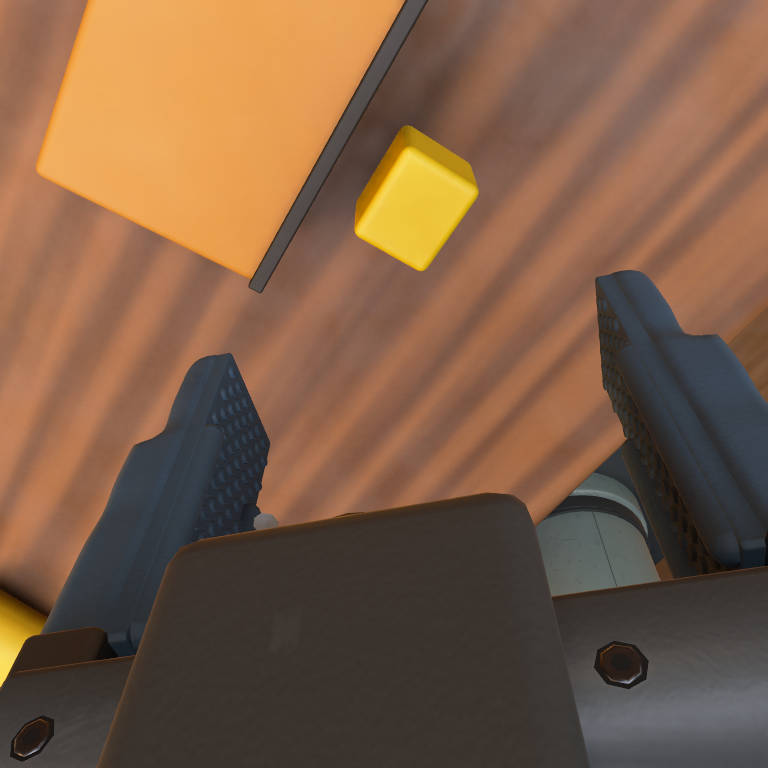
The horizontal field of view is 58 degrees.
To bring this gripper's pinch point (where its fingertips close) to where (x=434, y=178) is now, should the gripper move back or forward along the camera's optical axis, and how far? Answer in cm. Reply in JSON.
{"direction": "forward", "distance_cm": 6.6}

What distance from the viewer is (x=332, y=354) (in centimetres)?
35.1

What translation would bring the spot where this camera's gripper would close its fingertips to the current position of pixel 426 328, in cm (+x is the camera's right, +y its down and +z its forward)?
(1.3, -2.4, 18.3)

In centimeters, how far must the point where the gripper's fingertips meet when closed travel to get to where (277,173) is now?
12.2

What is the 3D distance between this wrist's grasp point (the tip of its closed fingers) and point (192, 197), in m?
0.14

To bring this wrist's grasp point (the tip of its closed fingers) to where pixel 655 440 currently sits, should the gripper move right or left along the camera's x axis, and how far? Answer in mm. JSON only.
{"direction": "right", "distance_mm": 33}

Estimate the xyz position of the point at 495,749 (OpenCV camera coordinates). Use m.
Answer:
(0.006, 0.021, 0.039)

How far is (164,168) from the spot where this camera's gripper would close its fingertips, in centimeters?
14.1

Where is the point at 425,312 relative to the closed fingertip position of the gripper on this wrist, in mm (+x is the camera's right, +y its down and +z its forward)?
(12, -31, 178)

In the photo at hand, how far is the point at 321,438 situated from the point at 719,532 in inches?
12.07

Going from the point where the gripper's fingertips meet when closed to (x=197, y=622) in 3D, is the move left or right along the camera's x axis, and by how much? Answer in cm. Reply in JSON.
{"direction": "left", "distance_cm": 2.2}

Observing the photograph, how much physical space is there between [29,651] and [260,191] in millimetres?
188

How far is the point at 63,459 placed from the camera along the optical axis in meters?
0.40

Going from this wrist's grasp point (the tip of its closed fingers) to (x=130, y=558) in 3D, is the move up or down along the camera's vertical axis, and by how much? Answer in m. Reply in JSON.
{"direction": "down", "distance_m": 0.031}

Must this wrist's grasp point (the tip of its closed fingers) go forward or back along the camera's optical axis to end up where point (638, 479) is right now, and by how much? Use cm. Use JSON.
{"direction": "back", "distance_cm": 3.1}

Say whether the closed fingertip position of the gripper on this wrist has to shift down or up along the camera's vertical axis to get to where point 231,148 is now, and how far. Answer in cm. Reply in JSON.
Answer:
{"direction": "up", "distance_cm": 7.8}

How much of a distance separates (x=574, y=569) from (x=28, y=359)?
99.8 centimetres

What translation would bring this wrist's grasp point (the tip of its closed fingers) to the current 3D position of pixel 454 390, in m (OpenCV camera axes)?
(0.029, 0.007, 0.204)

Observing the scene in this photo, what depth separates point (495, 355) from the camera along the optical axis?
0.35 metres

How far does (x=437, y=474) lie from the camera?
39.6cm
